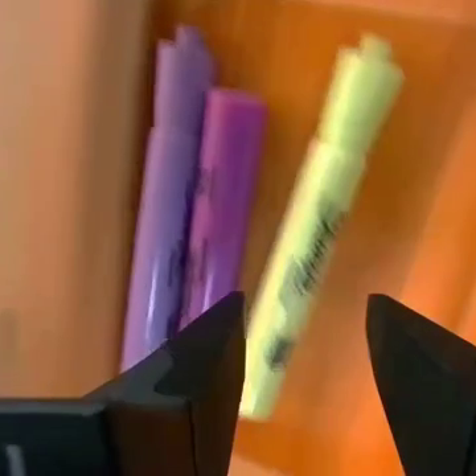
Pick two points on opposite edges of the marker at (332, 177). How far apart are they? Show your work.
Actual size ≈ 12.2 cm
Edges: (250, 418), (380, 39)
Size in pixels = √((380 - 250)² + (418 - 39)²) = 401 px
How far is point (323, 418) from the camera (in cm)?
15.5
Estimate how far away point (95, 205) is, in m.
0.126
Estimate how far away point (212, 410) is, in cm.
6.7
